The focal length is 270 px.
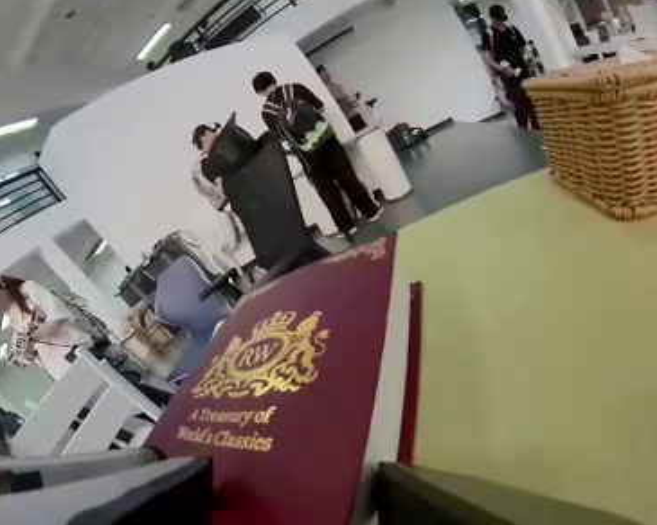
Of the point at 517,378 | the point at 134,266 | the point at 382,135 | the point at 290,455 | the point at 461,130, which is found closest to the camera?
the point at 290,455

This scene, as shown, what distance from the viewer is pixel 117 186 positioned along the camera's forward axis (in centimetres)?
313.2

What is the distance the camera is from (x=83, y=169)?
9.870 ft

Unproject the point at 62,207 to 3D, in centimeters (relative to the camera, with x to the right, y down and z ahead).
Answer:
(-403.3, -111.8, 316.2)

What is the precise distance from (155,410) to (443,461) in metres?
0.911

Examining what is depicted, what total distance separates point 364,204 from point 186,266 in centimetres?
183.8

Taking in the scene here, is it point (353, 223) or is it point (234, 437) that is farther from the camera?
point (353, 223)

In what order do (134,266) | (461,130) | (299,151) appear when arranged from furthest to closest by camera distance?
(461,130)
(134,266)
(299,151)

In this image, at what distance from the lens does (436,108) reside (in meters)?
4.912

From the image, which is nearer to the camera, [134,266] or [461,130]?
[134,266]

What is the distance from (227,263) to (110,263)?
164.32 inches

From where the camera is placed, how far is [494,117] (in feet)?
15.895

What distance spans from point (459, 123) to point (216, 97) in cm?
425.2

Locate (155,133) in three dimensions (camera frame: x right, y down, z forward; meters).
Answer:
(-2.003, -1.666, 2.898)

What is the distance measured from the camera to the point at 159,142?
294.5cm

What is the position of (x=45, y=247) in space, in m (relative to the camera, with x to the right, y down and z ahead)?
(-3.955, -0.479, 2.761)

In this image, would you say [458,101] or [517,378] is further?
[458,101]

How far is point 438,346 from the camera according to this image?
0.525ft

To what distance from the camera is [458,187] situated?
2359 mm

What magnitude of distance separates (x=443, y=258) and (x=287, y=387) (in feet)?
0.589

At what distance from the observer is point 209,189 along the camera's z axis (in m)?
3.205

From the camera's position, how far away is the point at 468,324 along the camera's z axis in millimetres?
164

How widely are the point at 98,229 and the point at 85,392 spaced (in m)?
4.131
